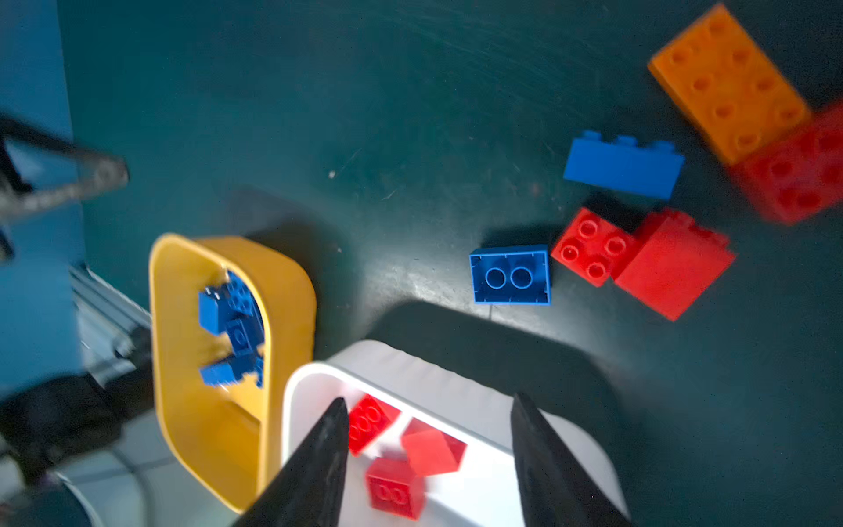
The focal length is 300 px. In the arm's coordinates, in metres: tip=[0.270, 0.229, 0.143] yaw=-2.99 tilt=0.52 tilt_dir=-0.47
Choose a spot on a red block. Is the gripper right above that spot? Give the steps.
Red block: at (673, 265)
Where the gripper would land: (490, 295)
Error right in the picture ~ 0.090 m
Error up in the picture ~ 0.030 m
Picture right, in the arm's axes = (cos(yaw), sin(yaw)) = (cos(-2.99), sin(-2.99)) = (-0.989, -0.151)
Picture up, in the arm's axes = (-sin(yaw), cos(yaw)) = (0.151, -0.989)
Move = error right * picture right + error up * picture up = 0.090 * (-0.989, -0.151) + 0.030 * (0.151, -0.989) = (-0.084, -0.043) m
Goal = tip + move = (0.270, 0.229) + (-0.084, -0.043) = (0.186, 0.186) m
Length of the move = sqrt((-0.084)**2 + (-0.043)**2) = 0.094 m
Lined up (within 0.02 m)? 0.094 >= 0.02, so no
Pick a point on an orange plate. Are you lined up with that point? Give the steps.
Orange plate: at (728, 82)
Where the gripper would land: (490, 295)
Error right in the picture ~ 0.106 m
Error up in the picture ~ 0.110 m
Picture right, in the arm's axes = (cos(yaw), sin(yaw)) = (cos(-2.99), sin(-2.99)) = (-0.989, -0.151)
Picture up, in the arm's axes = (-sin(yaw), cos(yaw)) = (0.151, -0.989)
Move = error right * picture right + error up * picture up = 0.106 * (-0.989, -0.151) + 0.110 * (0.151, -0.989) = (-0.088, -0.125) m
Goal = tip + move = (0.270, 0.229) + (-0.088, -0.125) = (0.182, 0.104) m
Length of the move = sqrt((-0.088)**2 + (-0.125)**2) = 0.153 m
Lined up (within 0.02 m)? 0.153 >= 0.02, so no
